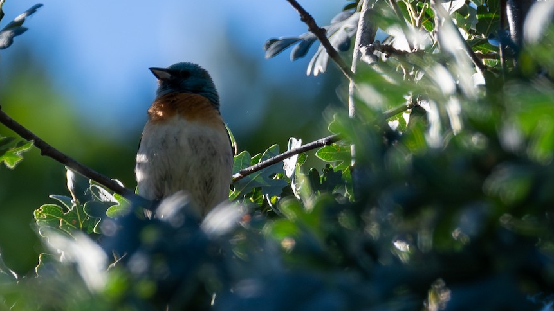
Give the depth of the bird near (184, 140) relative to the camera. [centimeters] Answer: 87.3
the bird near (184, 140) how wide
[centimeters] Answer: 5.7
